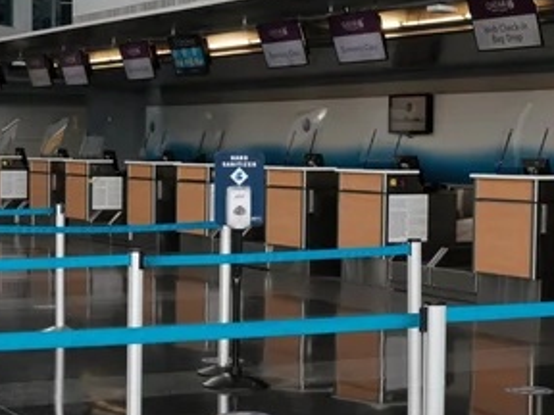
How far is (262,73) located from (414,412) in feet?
44.7

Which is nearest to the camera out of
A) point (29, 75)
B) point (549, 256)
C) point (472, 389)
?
point (472, 389)

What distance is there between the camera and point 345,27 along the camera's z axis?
15.1m

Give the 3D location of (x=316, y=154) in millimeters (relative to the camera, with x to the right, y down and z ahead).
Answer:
(535, -726, 17652)

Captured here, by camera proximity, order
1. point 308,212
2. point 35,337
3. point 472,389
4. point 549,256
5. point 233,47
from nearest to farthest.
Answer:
point 35,337 < point 472,389 < point 549,256 < point 308,212 < point 233,47

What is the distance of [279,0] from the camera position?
14.7 meters

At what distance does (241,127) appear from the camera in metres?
21.6

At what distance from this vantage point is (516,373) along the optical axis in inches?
366

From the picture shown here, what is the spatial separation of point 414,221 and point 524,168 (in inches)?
56.3

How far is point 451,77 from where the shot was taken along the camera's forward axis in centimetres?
1710

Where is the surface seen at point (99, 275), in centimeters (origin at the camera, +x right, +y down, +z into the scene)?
(-226, 87, 1597)

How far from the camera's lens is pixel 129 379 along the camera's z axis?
241 inches

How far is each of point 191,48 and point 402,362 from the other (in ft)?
31.7

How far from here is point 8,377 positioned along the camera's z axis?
28.6 feet

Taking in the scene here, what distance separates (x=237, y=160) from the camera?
9.92 m

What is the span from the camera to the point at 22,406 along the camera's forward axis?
305 inches

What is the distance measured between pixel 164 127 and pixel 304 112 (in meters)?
4.69

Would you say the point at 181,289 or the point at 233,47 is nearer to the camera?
the point at 181,289

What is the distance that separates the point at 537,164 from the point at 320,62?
598 cm

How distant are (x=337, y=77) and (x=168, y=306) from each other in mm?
7413

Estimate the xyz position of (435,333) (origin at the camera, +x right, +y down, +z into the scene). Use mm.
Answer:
(550, 440, 4453)

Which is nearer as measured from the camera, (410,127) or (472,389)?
(472,389)

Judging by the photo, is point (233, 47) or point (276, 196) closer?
point (276, 196)
